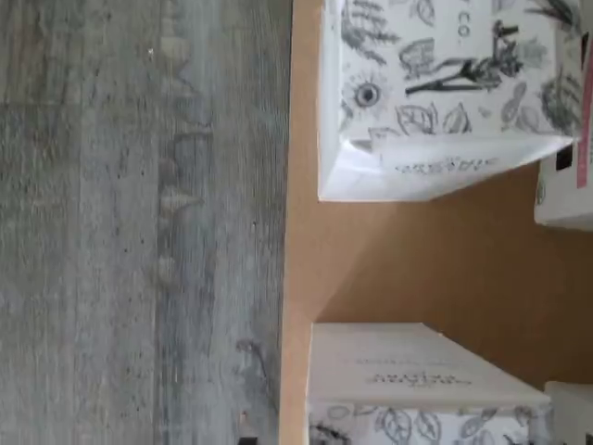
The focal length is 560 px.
The 3D distance between the desk at (x=416, y=251) and point (x=509, y=131) comes to 190 mm.
The 3D distance between point (x=419, y=352) and point (x=257, y=180) comes to 219 mm.
The 3D distance between point (x=225, y=235) and point (x=492, y=343) comes to 192 mm.
